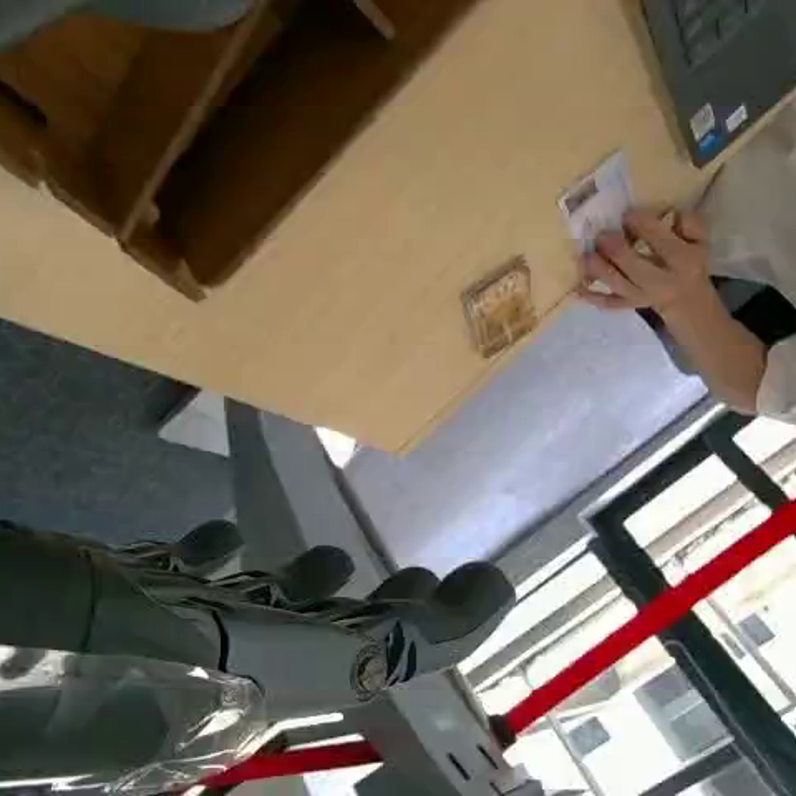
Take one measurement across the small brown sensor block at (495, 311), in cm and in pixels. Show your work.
Actual size ≈ 5.7 cm
Edges: (470, 328), (532, 289)
Size in pixels = √((532 - 470)² + (328 - 289)²) = 73 px
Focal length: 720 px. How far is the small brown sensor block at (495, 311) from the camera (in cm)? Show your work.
Distance from the camera = focal length · actual size / size in pixels = 720 · 5.7 / 73 = 56.2 cm
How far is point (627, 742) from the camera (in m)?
3.226
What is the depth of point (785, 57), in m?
0.457
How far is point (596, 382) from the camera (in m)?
2.584
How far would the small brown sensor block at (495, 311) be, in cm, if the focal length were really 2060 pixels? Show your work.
Distance from the camera = focal length · actual size / size in pixels = 2060 · 5.7 / 73 = 160.8 cm
